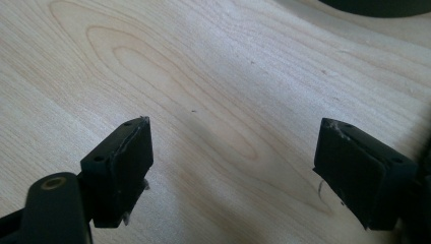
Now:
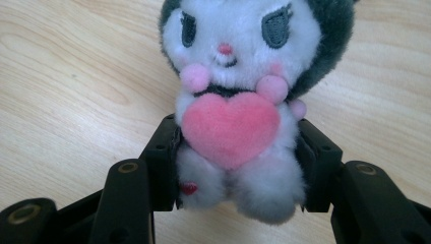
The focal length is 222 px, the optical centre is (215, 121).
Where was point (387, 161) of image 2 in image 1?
out of view
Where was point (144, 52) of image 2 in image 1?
[287, 97]
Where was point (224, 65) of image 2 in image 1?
out of view
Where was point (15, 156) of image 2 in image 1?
hidden
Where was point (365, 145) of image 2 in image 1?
out of view
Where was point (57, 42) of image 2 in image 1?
[181, 66]
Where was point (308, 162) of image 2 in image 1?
on the gripper
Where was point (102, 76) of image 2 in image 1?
[228, 118]
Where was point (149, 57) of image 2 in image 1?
[293, 105]
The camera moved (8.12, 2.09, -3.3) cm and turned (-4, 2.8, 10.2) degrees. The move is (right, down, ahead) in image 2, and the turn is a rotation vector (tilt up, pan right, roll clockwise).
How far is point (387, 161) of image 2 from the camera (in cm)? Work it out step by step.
In image 1: out of view, so can't triangulate
Depth ≈ 15.8 cm
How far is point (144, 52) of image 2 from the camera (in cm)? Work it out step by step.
In image 1: (287, 97)
Lens distortion: small
Corrected for the turn = (287, 97) rotated by (4, -2.8, -10.2) degrees = (269, 70)
Parallax in x = 269 − 144 = 125 px
Pixels from centre = 269 − 215 = 54 px
Depth = (focal length × move right − pixels from centre × move ahead) ÷ parallax = (222 × 8.12 − 54 × (-3.3)) ÷ 125 = (1802.64 − (-178.2)) ÷ 125 = 1980.84 ÷ 125 = 15.8 cm
